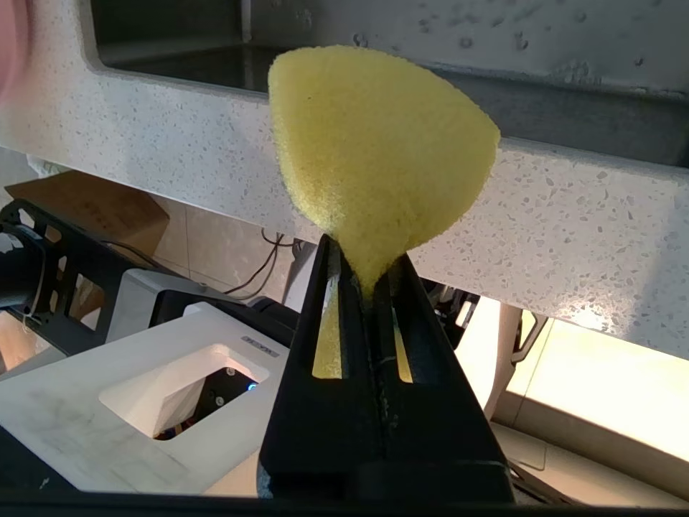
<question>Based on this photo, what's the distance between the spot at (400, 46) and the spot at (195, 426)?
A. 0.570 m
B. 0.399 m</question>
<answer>B</answer>
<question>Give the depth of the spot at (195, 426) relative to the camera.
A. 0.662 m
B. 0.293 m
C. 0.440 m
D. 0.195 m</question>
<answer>B</answer>
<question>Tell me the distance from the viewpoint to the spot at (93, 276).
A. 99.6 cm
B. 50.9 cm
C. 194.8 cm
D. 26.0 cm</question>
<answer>B</answer>
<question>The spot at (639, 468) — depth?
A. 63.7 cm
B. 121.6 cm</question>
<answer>B</answer>
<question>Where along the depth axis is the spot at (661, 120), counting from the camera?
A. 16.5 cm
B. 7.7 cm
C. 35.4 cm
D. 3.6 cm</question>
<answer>C</answer>
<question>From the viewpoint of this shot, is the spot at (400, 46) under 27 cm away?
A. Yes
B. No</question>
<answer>B</answer>
